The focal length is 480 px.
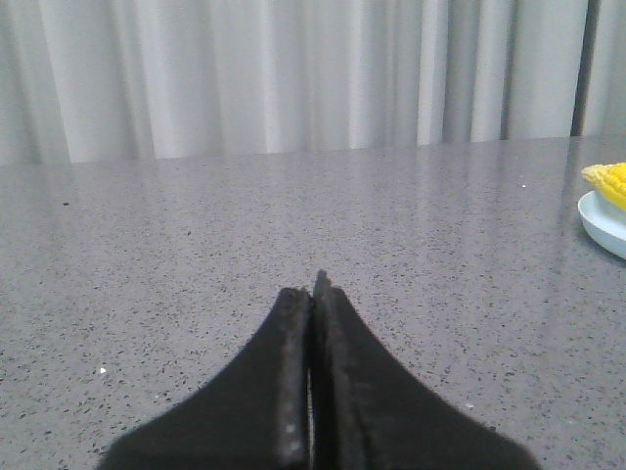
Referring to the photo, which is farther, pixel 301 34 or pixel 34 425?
pixel 301 34

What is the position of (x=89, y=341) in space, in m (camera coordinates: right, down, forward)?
(-0.136, 0.078, 0.294)

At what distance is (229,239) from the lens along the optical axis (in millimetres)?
433

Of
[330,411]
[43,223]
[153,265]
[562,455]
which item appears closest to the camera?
[330,411]

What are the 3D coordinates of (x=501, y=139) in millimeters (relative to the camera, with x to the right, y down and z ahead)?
(314, -124, 809)

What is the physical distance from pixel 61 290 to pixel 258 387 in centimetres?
33.8

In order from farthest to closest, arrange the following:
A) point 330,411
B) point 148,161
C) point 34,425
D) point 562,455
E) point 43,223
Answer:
1. point 148,161
2. point 43,223
3. point 34,425
4. point 562,455
5. point 330,411

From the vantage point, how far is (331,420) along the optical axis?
80 mm

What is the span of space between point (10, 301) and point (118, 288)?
75 millimetres

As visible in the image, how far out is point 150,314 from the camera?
12.57 inches

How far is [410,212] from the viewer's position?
1.557ft

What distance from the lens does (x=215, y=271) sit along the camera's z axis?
373mm

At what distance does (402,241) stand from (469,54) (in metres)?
0.455

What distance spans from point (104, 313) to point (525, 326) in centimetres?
26.9

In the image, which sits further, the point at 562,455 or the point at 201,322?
the point at 201,322

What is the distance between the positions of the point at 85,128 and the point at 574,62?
0.753 meters

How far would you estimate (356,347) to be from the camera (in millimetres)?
89

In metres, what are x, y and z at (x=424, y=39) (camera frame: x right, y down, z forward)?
(0.165, -0.258, 0.716)

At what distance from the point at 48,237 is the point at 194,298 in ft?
0.706

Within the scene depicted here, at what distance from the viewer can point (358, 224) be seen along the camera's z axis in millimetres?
450

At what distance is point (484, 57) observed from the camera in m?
0.731

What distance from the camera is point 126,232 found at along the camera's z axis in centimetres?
46.3

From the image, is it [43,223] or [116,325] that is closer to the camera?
[116,325]
